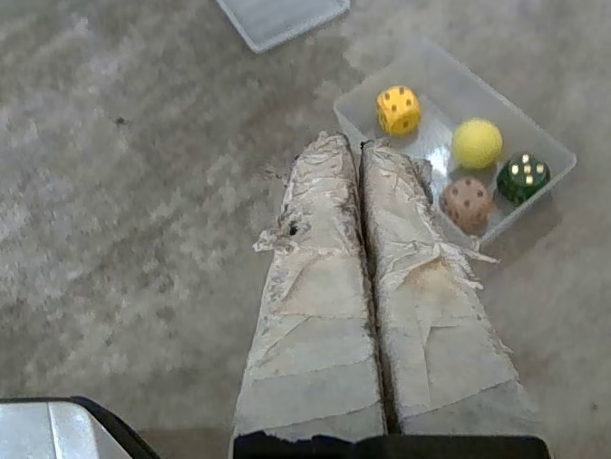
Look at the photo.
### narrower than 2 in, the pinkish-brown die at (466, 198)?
no

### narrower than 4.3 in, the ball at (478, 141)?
yes

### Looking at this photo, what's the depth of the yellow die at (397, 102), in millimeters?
approximately 798 mm

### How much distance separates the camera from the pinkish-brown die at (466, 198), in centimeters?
approximately 72.0 cm

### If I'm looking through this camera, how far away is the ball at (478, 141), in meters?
approximately 0.751 m

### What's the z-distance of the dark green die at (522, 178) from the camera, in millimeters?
approximately 726 mm

